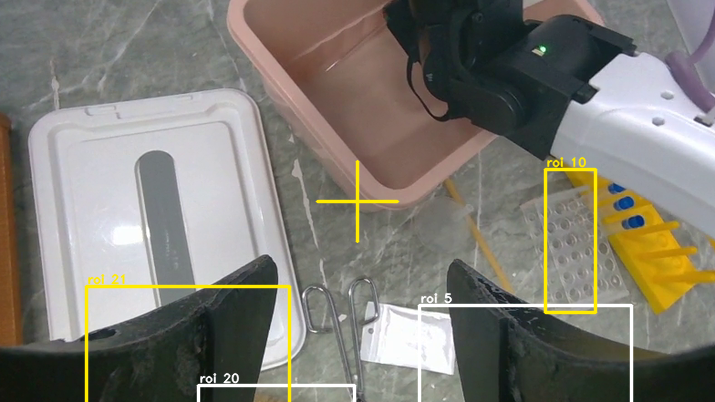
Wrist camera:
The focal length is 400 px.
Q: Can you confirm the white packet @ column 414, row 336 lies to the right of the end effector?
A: Yes
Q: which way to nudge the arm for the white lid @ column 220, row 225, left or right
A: Left
